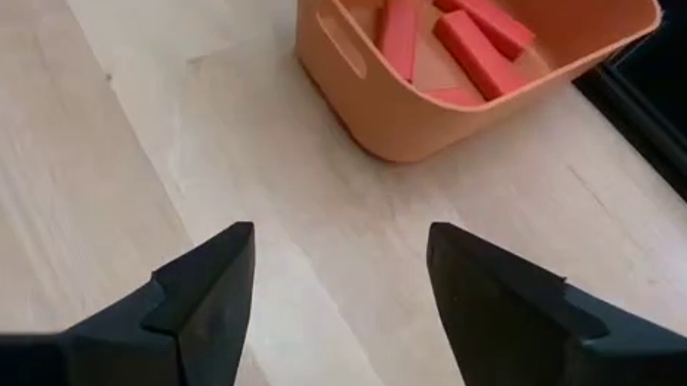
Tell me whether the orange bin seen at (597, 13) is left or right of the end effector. right
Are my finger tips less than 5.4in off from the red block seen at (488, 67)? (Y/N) N
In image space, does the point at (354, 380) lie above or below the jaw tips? below
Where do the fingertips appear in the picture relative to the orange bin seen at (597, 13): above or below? below
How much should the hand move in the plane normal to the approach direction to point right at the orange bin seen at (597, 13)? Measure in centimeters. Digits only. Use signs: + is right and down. [18.7, -3.5]
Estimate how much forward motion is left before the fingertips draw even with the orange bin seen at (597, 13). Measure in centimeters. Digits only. 23.1
